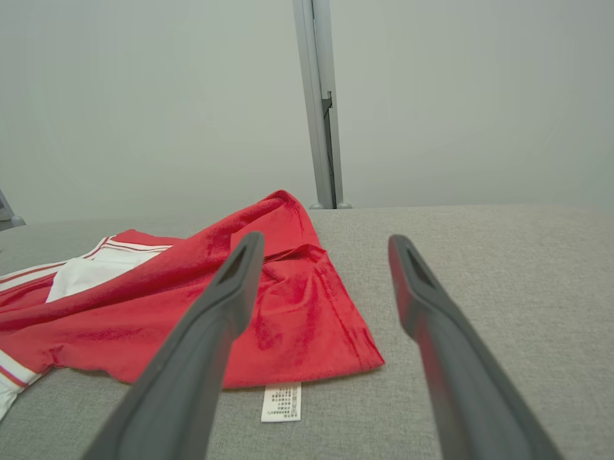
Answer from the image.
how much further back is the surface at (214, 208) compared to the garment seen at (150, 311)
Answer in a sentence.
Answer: Taking the garment seen at (150, 311) as the reference, the surface at (214, 208) is farther away by 22 inches.
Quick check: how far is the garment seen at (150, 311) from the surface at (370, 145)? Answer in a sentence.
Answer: Going straight from the garment seen at (150, 311) to the surface at (370, 145) covers 22 inches.
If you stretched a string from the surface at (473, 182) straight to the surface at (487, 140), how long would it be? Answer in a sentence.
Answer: As the crow flies, the surface at (473, 182) to the surface at (487, 140) is 4 inches.
